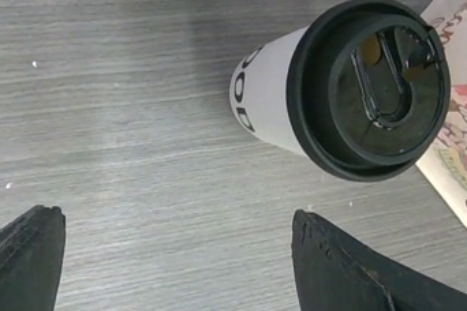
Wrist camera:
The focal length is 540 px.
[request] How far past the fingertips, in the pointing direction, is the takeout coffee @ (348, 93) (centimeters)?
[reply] 9.5
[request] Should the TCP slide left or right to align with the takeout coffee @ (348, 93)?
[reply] right
